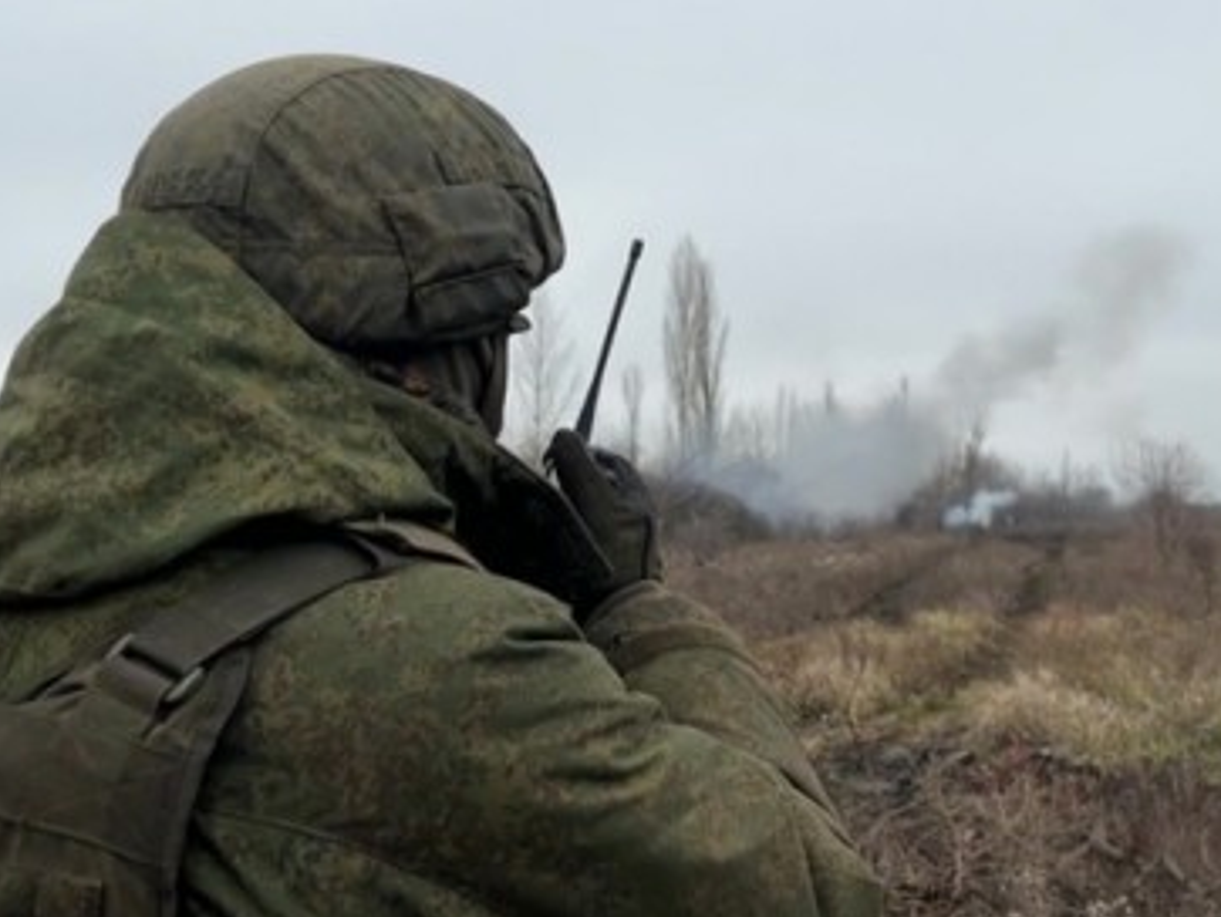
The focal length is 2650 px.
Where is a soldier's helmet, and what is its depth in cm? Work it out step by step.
Location: (359, 200)
Edge pixels: (153, 133), (558, 264)
Span in pixels = √((558 − 153)² + (264 − 133)²) = 426 px
True span ≈ 27.3 cm
Distance = focal length × true span / span in pixels = 2650 × 27.3 / 426 = 169.8 cm
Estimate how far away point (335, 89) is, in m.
1.727
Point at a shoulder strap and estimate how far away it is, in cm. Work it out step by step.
Location: (231, 615)
Edge pixels: (92, 686), (369, 541)
Span in pixels = √((369 − 92)² + (686 − 541)²) = 313 px
True span ≈ 18.1 cm
Distance = focal length × true span / span in pixels = 2650 × 18.1 / 313 = 153.2 cm
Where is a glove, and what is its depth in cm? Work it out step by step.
Location: (608, 510)
Edge pixels: (571, 433), (635, 581)
Span in pixels = √((635 − 571)² + (581 − 433)²) = 161 px
True span ≈ 11.3 cm
Distance = focal length × true span / span in pixels = 2650 × 11.3 / 161 = 186.0 cm
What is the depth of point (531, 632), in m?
1.549
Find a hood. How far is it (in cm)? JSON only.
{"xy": [207, 436], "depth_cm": 156.9}
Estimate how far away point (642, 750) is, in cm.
156.7
